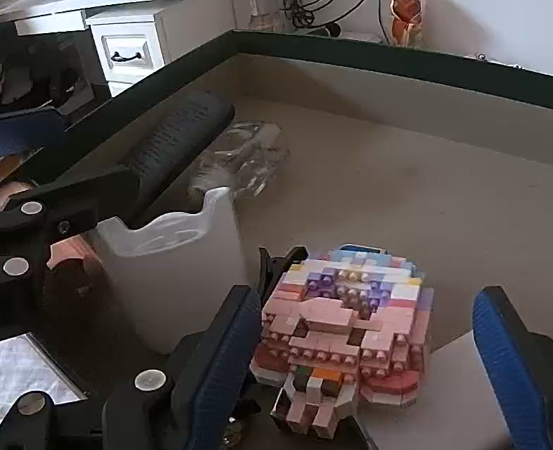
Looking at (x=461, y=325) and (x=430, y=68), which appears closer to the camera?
(x=461, y=325)

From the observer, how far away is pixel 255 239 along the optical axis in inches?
8.19

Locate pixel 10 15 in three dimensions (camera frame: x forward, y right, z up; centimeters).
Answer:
(127.7, -105.3, 73.2)

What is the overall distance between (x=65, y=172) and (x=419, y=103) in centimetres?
20.9

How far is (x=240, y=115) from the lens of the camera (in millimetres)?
293

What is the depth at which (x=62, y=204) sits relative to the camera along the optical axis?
0.137m

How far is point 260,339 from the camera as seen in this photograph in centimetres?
12.5

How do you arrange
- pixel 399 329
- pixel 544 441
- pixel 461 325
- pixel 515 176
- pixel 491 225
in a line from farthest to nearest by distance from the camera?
pixel 515 176, pixel 491 225, pixel 461 325, pixel 399 329, pixel 544 441

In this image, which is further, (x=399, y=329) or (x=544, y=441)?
(x=399, y=329)

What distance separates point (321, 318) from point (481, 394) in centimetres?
5.3

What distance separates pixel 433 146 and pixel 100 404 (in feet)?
0.734

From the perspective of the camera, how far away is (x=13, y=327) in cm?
9.5

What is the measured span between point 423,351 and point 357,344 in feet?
0.061

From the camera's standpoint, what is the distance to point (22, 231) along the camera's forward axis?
4.57 inches

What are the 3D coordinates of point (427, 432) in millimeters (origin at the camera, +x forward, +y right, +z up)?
(108, 40, -60)

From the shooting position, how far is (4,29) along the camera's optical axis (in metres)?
1.383

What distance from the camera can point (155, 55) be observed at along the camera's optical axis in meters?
0.933

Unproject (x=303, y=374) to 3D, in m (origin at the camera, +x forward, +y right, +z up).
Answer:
(0.113, 0.006, -0.041)

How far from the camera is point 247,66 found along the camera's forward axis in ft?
0.976

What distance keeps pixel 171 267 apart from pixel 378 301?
0.219 ft

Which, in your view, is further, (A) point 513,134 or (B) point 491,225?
(A) point 513,134

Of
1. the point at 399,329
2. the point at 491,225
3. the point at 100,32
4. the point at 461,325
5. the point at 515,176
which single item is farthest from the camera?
the point at 100,32

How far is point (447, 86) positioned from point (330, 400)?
19.0 centimetres
